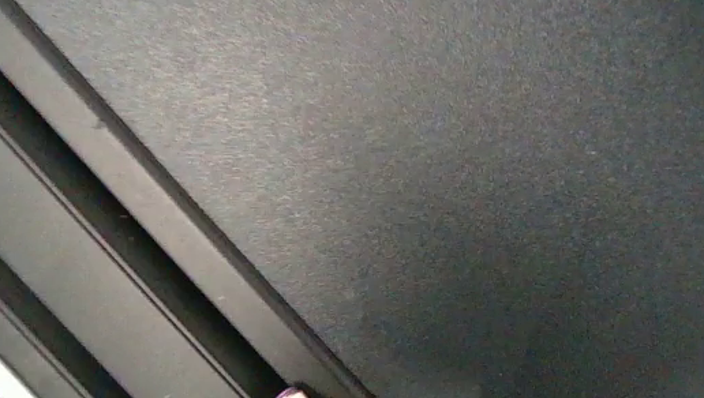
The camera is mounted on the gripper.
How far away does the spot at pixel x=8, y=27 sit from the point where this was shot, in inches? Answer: 4.0
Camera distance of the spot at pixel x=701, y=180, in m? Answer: 0.089
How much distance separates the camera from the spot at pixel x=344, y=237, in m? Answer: 0.102
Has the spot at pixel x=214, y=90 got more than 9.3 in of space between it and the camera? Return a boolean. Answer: false
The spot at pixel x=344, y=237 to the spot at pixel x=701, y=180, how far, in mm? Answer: 56
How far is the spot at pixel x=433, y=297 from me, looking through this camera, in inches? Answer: 4.0
